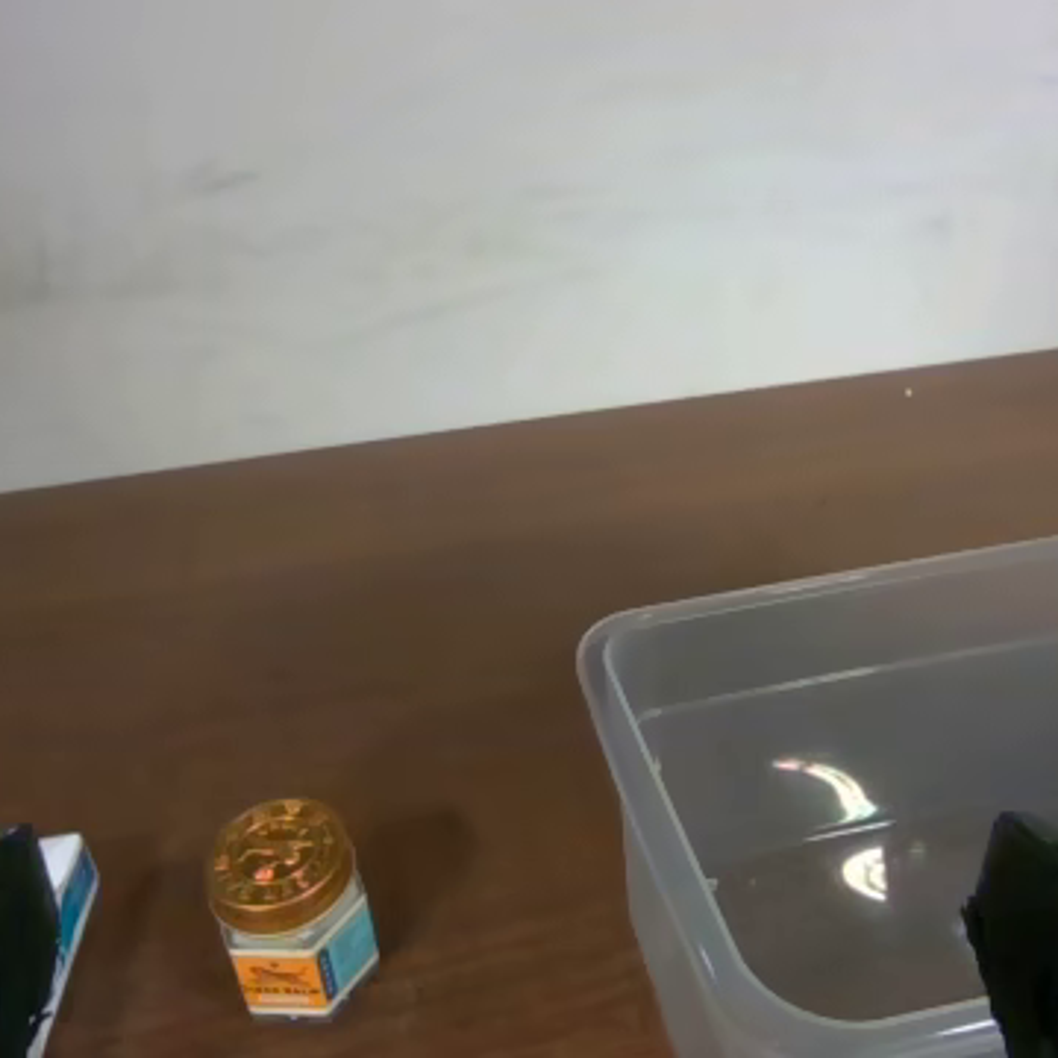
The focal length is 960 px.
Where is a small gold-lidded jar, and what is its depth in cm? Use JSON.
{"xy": [289, 900], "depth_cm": 24.6}
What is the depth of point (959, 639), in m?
0.282
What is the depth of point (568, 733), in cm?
36.6
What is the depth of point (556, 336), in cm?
61.5
